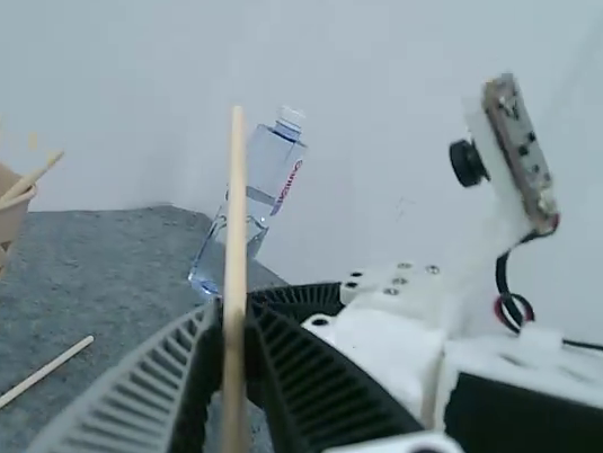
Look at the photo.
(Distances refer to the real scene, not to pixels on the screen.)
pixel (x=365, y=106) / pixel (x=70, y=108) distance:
16.1 inches
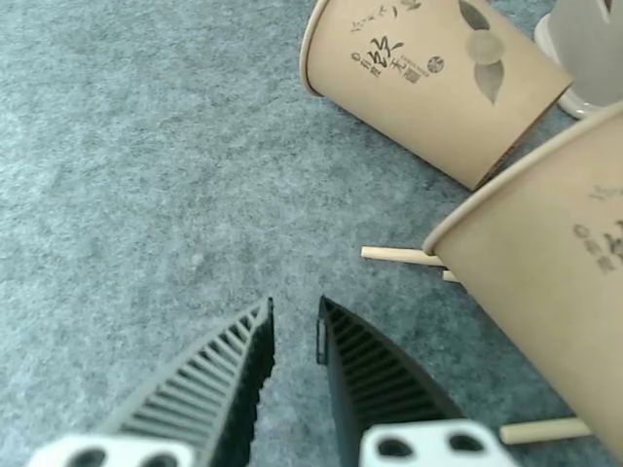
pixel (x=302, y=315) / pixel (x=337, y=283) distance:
0.7 inches
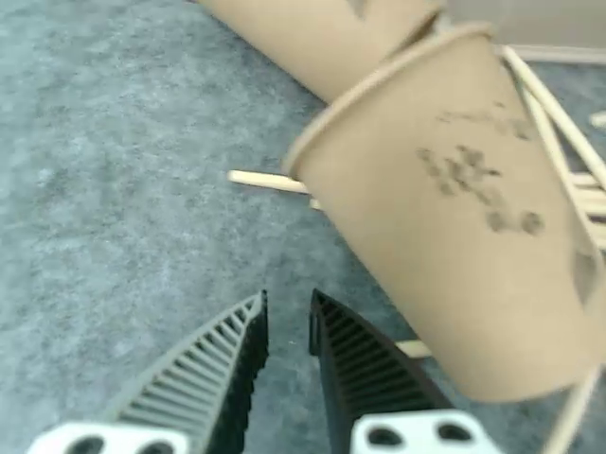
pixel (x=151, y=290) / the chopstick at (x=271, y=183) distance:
2.3 inches
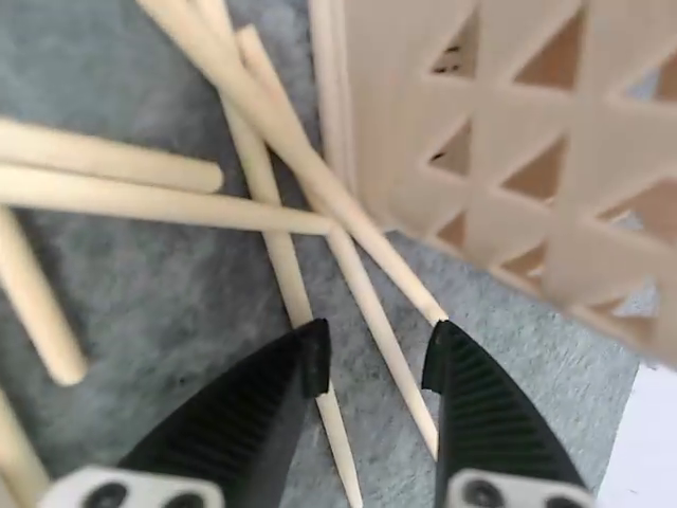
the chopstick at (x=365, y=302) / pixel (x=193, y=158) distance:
2.7 inches
